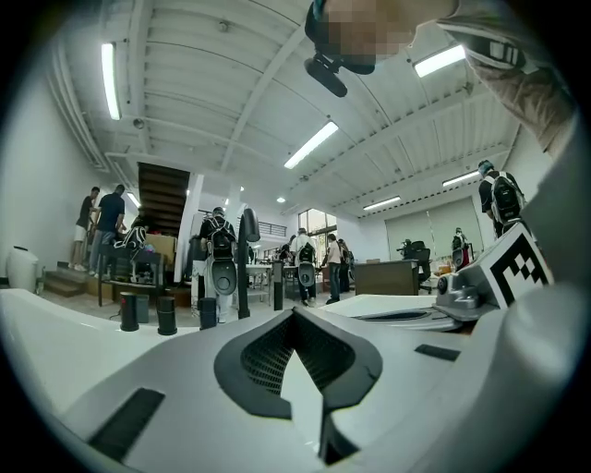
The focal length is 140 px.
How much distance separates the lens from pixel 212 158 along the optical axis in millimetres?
2429

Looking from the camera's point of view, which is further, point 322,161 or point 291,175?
point 291,175

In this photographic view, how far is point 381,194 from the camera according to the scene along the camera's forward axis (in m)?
3.552

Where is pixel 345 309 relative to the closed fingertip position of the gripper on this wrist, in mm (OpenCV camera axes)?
(209, 259, 422)

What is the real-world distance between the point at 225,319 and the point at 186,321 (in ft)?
1.717

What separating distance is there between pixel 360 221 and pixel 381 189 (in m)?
1.859

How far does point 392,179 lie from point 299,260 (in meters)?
3.215

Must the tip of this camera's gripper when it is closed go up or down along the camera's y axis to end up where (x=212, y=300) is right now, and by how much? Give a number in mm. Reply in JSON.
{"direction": "down", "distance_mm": 109}

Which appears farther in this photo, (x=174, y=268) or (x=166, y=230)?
(x=166, y=230)

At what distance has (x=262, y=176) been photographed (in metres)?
3.216

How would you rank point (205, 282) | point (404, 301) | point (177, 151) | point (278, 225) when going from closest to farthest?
point (404, 301) → point (205, 282) → point (177, 151) → point (278, 225)

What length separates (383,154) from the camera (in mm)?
2319

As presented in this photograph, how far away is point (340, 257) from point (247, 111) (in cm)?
333.1

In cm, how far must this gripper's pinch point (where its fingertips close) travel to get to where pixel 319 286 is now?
419.0

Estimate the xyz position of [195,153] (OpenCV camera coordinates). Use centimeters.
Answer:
(-201.6, -166.2, 221.0)

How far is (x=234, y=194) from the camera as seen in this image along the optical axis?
2795mm

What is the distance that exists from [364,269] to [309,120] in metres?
2.207

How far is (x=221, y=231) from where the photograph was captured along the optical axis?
1.627 m

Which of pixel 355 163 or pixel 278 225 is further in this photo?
pixel 278 225

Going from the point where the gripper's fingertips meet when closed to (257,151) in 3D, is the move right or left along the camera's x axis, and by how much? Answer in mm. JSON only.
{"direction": "left", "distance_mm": 680}

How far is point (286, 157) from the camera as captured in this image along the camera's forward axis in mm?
2588

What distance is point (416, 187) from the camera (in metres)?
3.254

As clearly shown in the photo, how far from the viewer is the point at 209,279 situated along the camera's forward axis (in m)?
1.572

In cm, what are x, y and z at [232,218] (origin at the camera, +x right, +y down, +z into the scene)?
(-127.0, -35.0, 265.8)

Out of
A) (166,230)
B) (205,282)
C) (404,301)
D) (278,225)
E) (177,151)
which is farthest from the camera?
(278,225)

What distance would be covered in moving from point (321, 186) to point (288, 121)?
2050 millimetres

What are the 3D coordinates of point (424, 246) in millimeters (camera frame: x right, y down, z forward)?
(2804, 227, 2361)
